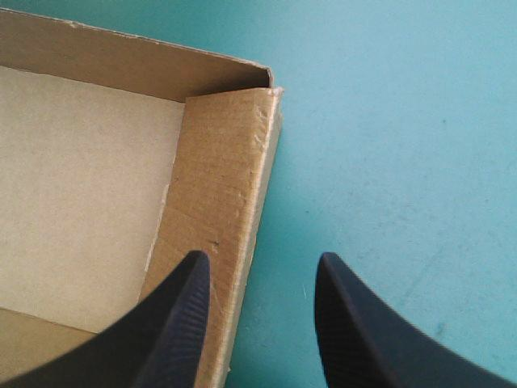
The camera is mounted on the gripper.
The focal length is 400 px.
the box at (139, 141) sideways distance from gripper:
3.6 inches left
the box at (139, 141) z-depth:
11.8 inches
